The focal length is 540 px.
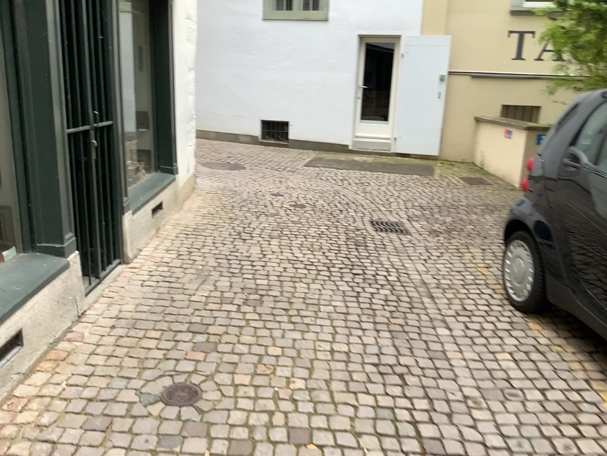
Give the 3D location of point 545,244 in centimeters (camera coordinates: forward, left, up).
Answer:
(355, -158, -11)

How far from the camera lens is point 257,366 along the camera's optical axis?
2890 mm

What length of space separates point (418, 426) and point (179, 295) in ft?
6.27

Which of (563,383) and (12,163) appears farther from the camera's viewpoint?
(563,383)

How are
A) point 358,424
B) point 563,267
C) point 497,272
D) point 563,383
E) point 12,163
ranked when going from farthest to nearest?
point 497,272 > point 563,267 > point 563,383 > point 12,163 > point 358,424

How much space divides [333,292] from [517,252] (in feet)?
4.39

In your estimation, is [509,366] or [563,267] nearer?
[509,366]

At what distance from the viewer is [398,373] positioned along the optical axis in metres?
2.96

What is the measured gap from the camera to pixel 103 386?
2.57 m

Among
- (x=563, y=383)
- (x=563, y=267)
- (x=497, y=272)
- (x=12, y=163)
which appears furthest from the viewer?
(x=497, y=272)

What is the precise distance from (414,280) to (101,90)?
2777 mm

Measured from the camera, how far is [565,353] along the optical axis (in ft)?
10.7

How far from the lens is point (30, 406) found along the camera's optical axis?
7.75 ft

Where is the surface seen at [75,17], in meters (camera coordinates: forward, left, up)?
(3.03, 1.29, 1.20)

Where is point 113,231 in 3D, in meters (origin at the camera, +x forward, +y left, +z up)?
(3.79, 1.34, -0.03)

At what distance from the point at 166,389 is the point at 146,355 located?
35 cm

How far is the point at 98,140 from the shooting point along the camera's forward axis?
3509 millimetres

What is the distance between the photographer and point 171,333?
3168 millimetres

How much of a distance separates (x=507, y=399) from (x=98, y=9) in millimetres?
3179

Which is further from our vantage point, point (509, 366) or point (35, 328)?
point (509, 366)

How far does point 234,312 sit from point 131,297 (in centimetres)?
71

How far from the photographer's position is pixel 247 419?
2424mm

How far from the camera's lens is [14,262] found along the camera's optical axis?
2856 mm
